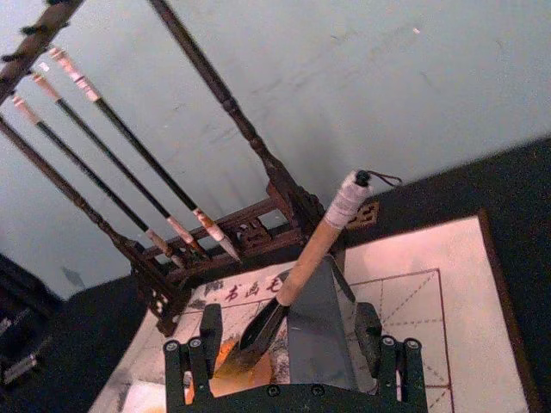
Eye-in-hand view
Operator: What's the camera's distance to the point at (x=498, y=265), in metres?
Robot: Its depth is about 0.257 metres.
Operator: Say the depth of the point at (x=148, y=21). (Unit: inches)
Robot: Maybe 14.6 inches.
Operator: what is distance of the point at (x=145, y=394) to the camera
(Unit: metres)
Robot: It's 0.383 metres away.
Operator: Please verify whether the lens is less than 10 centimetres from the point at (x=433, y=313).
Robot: No.
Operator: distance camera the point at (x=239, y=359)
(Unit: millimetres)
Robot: Roughly 288 millimetres.
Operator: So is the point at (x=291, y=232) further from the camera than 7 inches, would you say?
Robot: Yes.
